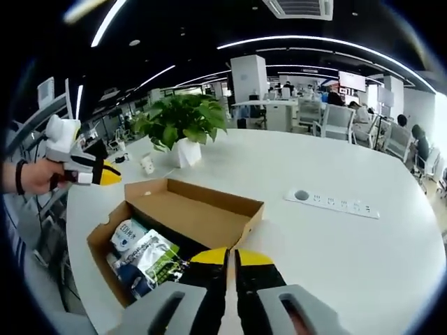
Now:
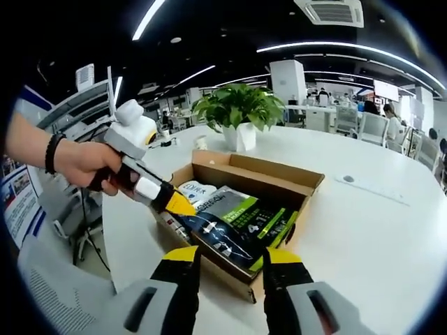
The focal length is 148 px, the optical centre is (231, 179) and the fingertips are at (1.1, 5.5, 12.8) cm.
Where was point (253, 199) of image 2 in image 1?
[176, 249]
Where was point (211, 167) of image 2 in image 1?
[145, 202]
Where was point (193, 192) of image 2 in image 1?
[126, 237]
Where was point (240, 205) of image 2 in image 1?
[162, 256]
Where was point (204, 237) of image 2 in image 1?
[133, 292]
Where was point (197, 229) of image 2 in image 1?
[128, 283]
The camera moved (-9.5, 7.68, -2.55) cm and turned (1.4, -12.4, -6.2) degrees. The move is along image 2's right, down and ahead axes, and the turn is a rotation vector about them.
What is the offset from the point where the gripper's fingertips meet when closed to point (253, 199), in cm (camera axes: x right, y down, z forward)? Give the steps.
Match in image 1: (176, 249)
Lens distortion: too large to triangulate
Estimated depth ≈ 25.1 cm
Right of the camera ≈ 3.9 cm
Down from the camera ≈ 3.5 cm
Offset = (right, down, depth) - fingertips = (3.9, 3.5, 25.1) - (1.1, 5.5, 12.8) = (2.8, -2.0, 12.3) cm
If I closed now, would that point be between the fingertips? no
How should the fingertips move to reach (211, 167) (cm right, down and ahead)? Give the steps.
Match in image 1: (145, 202)
Lens distortion: too large to triangulate
Estimated depth ≈ 33.8 cm
Right of the camera ≈ -4.4 cm
Down from the camera ≈ -2.9 cm
Offset = (right, down, depth) - fingertips = (-4.4, -2.9, 33.8) - (1.1, 5.5, 12.8) = (-5.5, -8.4, 21.0) cm
If I closed now, would that point be between the fingertips? no
